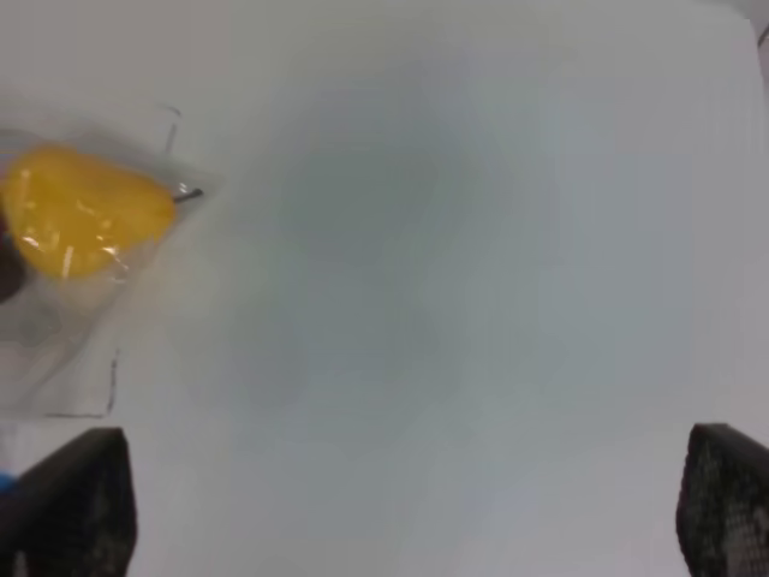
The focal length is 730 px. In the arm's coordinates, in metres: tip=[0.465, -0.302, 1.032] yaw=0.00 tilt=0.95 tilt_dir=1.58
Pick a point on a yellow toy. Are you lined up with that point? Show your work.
Yellow toy: pixel (78, 222)
Spot straight below the gripper: below the image
Error right in the image ~ -0.171 m
Error up in the image ~ 0.219 m
Image right, in the arm's axes = (cos(yaw), sin(yaw)) = (cos(0.00), sin(0.00)) = (1.000, 0.000)
Image up, in the arm's axes = (-sin(yaw), cos(yaw)) = (0.000, 1.000)
Move = error right * image right + error up * image up = -0.171 * (1.000, 0.000) + 0.219 * (0.000, 1.000) = (-0.171, 0.219) m
New position = tip + move = (0.465, -0.302) + (-0.171, 0.219) = (0.294, -0.083) m
Distance to move = sqrt((-0.171)**2 + 0.219**2) = 0.278 m
Lined up (within 0.02 m)? 0.278 >= 0.02, so no
